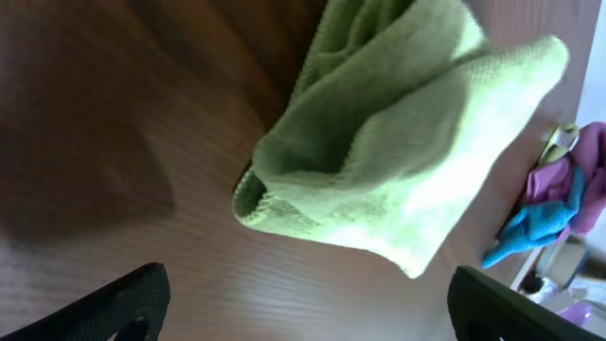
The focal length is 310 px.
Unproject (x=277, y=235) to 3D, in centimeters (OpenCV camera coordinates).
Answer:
(-1.4, 3.3, 15.7)

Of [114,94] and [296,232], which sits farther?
[296,232]

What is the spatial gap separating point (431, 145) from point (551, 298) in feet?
4.691

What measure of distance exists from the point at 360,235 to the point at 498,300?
65 mm

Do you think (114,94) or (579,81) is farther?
(579,81)

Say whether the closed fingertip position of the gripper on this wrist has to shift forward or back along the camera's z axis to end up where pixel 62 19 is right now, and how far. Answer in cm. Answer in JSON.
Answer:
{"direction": "back", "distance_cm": 2.2}

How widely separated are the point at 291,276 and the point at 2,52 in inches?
6.07

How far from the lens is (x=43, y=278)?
9.4cm

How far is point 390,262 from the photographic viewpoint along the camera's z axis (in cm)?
27.0

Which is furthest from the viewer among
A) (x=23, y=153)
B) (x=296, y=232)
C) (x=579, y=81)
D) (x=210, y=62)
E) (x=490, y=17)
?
(x=579, y=81)

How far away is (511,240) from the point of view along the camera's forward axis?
494 millimetres

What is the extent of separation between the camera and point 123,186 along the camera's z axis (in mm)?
98

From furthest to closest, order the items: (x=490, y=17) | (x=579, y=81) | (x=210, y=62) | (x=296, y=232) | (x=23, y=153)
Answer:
(x=579, y=81)
(x=490, y=17)
(x=296, y=232)
(x=210, y=62)
(x=23, y=153)

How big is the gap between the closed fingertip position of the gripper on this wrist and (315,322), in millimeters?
153

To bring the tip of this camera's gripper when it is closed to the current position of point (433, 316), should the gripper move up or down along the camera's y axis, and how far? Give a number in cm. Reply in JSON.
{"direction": "down", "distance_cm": 19.6}

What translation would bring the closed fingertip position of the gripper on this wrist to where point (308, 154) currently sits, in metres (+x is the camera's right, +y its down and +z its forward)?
(0.002, -0.040, 0.015)

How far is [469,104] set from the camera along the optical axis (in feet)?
0.352

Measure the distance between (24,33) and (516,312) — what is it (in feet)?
0.414

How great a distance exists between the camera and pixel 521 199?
19.74 inches

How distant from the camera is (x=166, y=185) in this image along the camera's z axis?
10.8 cm

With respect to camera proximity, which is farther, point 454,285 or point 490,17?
point 490,17

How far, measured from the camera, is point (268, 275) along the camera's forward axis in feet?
0.546

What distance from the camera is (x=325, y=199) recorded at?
0.346ft

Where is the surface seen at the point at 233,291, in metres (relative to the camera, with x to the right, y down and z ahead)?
(-0.036, 0.060, 0.153)

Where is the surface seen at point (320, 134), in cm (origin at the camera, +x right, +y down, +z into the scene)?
(0.5, -1.3, 10.9)

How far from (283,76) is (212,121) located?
3.3 centimetres

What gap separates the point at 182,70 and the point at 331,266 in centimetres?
15.6
